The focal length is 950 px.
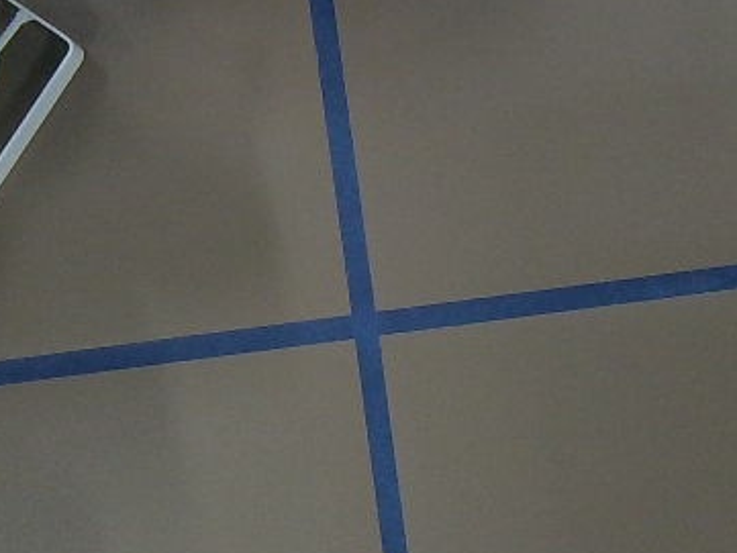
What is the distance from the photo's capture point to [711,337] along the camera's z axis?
385 millimetres

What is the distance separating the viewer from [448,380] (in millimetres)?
387

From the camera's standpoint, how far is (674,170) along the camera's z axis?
1.263ft

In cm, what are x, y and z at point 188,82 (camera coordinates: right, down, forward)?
(-7.3, -7.9, 38.8)

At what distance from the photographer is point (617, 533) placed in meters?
0.39

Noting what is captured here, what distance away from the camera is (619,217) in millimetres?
385

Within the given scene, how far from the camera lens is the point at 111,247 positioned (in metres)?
0.39

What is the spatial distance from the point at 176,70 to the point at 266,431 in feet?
0.50

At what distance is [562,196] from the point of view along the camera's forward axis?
38.6 cm

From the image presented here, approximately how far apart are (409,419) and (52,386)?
0.480 ft

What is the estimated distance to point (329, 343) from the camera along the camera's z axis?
388mm

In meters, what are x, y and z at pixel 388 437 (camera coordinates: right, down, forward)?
(0.008, 0.066, 0.388)

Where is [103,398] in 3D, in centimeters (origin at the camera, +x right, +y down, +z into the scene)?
(-10.8, 5.0, 39.0)

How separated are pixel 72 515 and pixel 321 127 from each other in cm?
18.8

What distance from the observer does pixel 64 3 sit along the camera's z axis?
38.9 centimetres

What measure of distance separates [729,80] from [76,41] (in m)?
0.27

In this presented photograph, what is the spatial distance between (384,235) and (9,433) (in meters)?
0.17

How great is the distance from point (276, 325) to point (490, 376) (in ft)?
0.29
